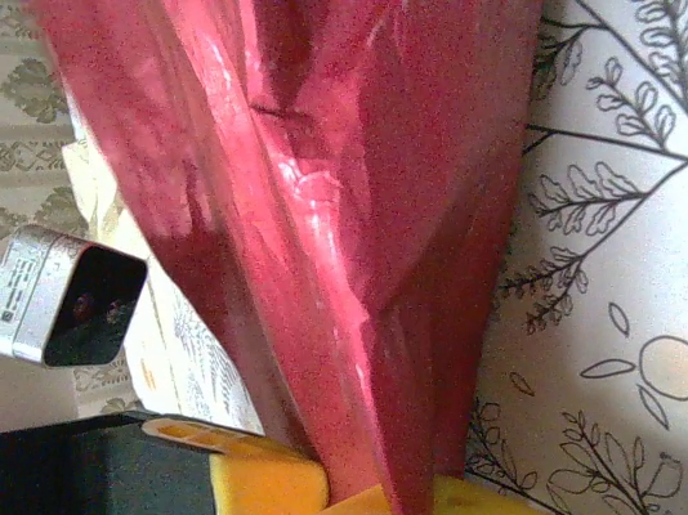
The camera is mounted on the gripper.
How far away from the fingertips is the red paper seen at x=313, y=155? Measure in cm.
Roughly 6.5 centimetres
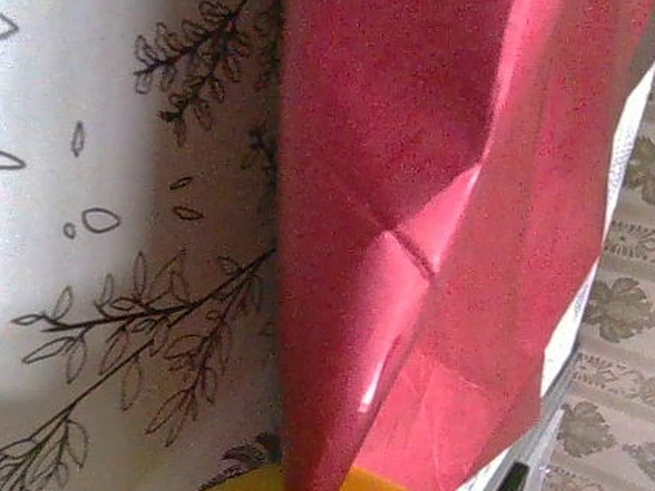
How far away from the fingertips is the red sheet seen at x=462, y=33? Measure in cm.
Roughly 6.9 centimetres
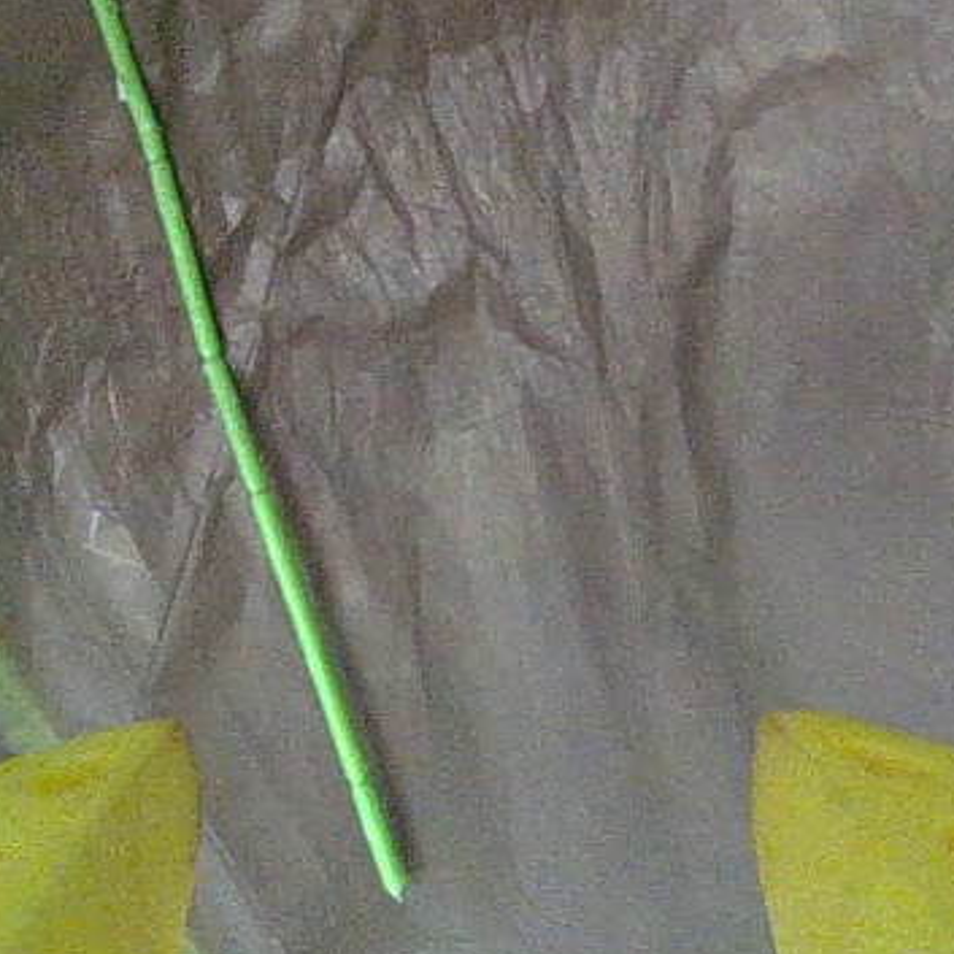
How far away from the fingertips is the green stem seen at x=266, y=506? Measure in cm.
Roughly 17.2 centimetres
